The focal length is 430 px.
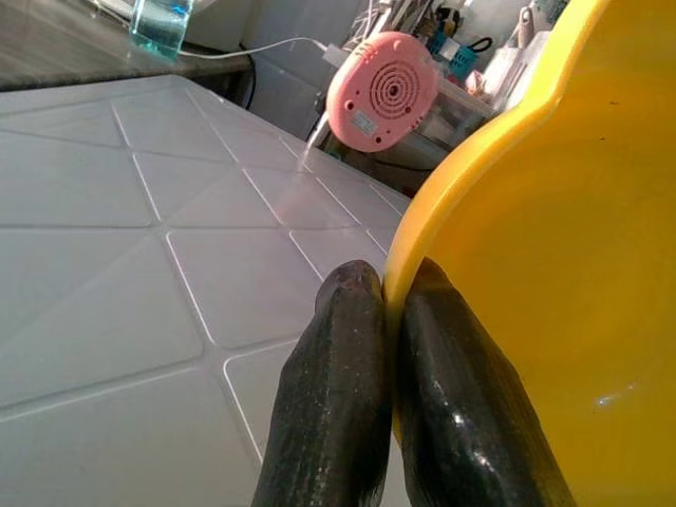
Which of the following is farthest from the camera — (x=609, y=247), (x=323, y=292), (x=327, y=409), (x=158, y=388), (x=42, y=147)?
(x=42, y=147)

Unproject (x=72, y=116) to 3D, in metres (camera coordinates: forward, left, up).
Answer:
(0.342, 0.212, 0.104)

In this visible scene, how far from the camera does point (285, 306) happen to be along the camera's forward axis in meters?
0.269

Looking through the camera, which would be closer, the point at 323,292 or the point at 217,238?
the point at 323,292

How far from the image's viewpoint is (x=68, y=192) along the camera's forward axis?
0.258 m

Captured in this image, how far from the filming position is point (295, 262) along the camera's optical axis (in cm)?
32.2

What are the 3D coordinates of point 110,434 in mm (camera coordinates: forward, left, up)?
(153, 81, -68)

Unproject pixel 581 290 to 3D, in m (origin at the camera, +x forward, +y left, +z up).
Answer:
(0.136, -0.079, -0.015)

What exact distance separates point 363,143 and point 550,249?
0.441 meters

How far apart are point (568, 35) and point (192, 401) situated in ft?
0.589

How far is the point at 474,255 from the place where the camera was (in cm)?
12.2

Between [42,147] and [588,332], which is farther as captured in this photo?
[42,147]

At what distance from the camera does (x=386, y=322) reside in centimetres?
7.7

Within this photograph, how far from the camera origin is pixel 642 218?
0.129 m

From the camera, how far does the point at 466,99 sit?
584 mm

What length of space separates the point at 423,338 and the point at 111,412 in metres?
0.144

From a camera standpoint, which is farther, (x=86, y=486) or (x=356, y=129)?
(x=356, y=129)

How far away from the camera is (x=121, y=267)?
22.7 centimetres

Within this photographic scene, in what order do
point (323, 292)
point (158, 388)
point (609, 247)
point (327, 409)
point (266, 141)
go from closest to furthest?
point (327, 409), point (323, 292), point (609, 247), point (158, 388), point (266, 141)

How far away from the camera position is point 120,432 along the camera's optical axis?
156mm

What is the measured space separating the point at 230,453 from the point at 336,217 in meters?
0.292

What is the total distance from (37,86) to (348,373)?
0.425 metres

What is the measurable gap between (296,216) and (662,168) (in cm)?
29.8
